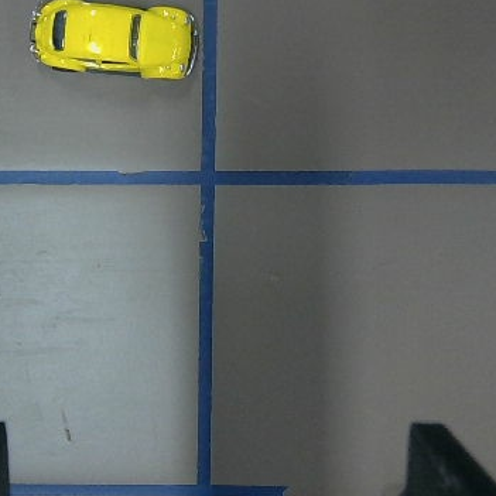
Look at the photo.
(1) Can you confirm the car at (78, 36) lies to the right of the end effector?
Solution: No.
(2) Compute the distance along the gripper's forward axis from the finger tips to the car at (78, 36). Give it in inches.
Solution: 11.2
